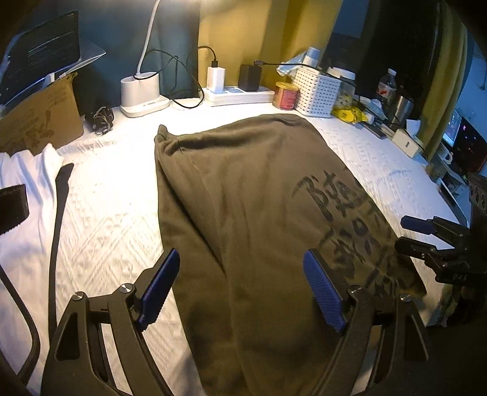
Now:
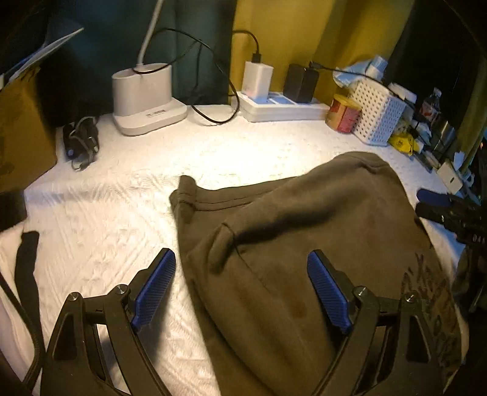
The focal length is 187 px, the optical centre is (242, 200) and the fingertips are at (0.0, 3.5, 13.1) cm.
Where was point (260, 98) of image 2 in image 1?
[218, 90]
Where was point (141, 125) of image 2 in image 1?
[139, 110]
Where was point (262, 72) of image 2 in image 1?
[217, 73]
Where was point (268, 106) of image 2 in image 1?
[222, 95]
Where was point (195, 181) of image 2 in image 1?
[167, 128]
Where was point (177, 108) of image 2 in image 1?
[162, 101]
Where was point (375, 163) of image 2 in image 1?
[291, 119]
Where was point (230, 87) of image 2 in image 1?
[198, 85]
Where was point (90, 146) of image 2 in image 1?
[109, 121]
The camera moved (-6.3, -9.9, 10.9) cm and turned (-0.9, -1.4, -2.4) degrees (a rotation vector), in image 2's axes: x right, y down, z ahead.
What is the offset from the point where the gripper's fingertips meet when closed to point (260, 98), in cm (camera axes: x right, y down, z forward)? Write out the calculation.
Match in image 1: (218, 90)
Lens distortion: too large to triangulate
Depth ≈ 25.6 cm
Right of the camera ≈ 2.8 cm
Down from the camera ≈ -15.7 cm
Offset = (right, down, depth) - fingertips = (2.8, -15.7, 25.6) - (0.0, 3.5, 13.1) = (2.8, -19.2, 12.5) cm
Is that point where the fingertips would close? no
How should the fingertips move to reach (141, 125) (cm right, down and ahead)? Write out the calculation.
Match in image 1: (139, 110)
Lens distortion: too large to triangulate
Depth ≈ 19.6 cm
Right of the camera ≈ -12.7 cm
Down from the camera ≈ -9.5 cm
Offset = (right, down, depth) - fingertips = (-12.7, -9.5, 19.6) - (0.0, 3.5, 13.1) = (-12.7, -13.0, 6.5) cm
Is that point where the fingertips would close? no
